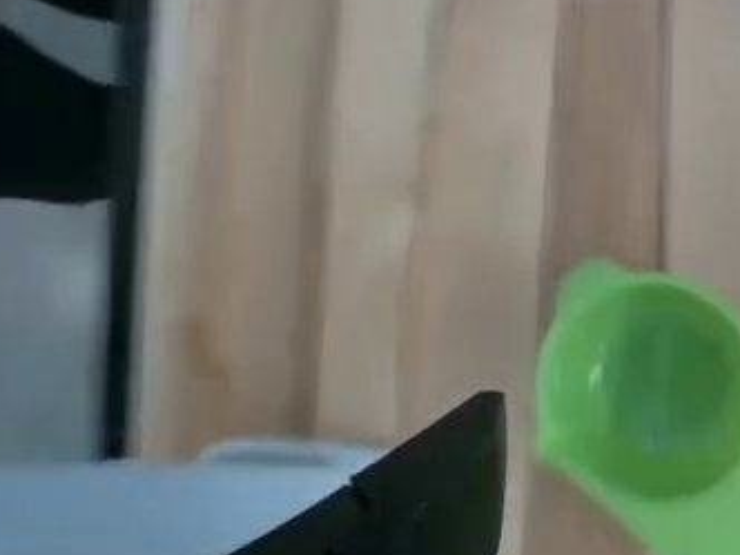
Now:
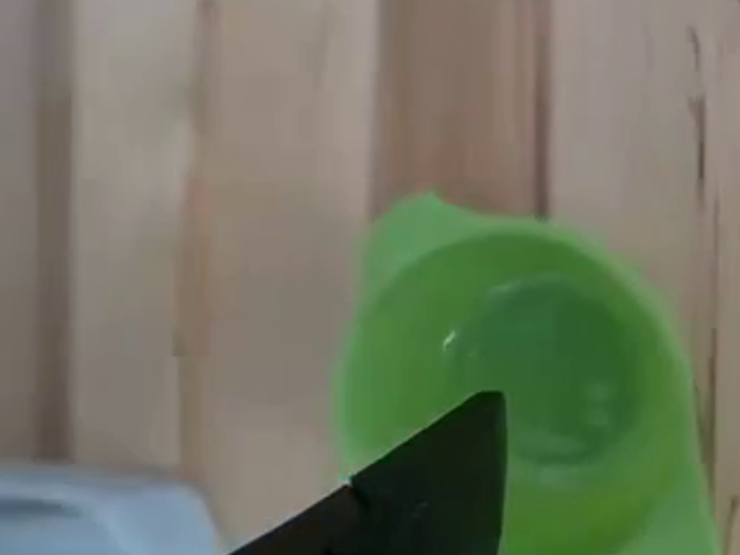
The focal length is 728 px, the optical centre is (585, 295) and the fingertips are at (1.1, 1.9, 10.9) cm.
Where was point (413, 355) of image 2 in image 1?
[581, 360]
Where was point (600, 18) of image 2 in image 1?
[702, 142]
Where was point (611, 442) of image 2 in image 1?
[709, 420]
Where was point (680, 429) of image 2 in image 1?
out of view
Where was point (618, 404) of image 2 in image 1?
[713, 397]
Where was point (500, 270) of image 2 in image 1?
[637, 305]
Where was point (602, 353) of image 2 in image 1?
[705, 364]
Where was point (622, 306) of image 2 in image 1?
[723, 334]
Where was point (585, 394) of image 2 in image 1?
[689, 389]
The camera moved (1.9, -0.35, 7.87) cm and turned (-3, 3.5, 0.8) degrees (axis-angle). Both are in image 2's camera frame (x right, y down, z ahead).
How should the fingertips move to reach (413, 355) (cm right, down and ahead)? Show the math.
Same point in image 1: (581, 360)
Lens distortion: small
Without the rotation = (581, 360) rotated by (3, -3.5, -0.8) degrees = (537, 322)
Shift in x = 537 - 413 = 124 px
Pixels from centre = 537 - 585 = -48 px
Depth = (focal length × move right - pixels from centre × move ahead) / shift = (728 × 1.9 - (-48) × 7.87) / 124 = (1383.2 - (-377.76)) / 124 = 1760.96 / 124 = 14.2 cm
Right of the camera = (x - centre x) × depth / focal length = (413 - 585) × 14.2 / 728 = -3.4 cm
Down from the camera = (y - centre y) × depth / focal length = (355 - 295) × 14.2 / 728 = 1.2 cm
From the fingertips = (right, down, depth) - fingertips = (-3.4, 1.2, 14.2) - (1.1, 1.9, 10.9) = (-4.5, -0.7, 3.3) cm
Between the fingers? no
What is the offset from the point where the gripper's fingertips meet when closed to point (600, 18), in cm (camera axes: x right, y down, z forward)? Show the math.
Same point in image 1: (702, 142)
Lens distortion: small
Without the rotation = (702, 142) rotated by (3, -3.5, -0.8) degrees = (656, 102)
Shift in y = 102 - 18 = 84 px
Pixels from centre = 102 - 295 = -193 px
Depth = (focal length × move down - pixels from centre × move ahead) / shift = (728 × (-0.35) - (-193) × 7.87) / 84 = (-254.8 - (-1518.91)) / 84 = 1264.11 / 84 = 15.0 cm
Right of the camera = (x - centre x) × depth / focal length = (600 - 585) × 15.0 / 728 = 0.3 cm
Down from the camera = (y - centre y) × depth / focal length = (18 - 295) × 15.0 / 728 = -5.7 cm
From the fingertips = (right, down, depth) - fingertips = (0.3, -5.7, 15.0) - (1.1, 1.9, 10.9) = (-0.8, -7.6, 4.1) cm
Between the fingers? no
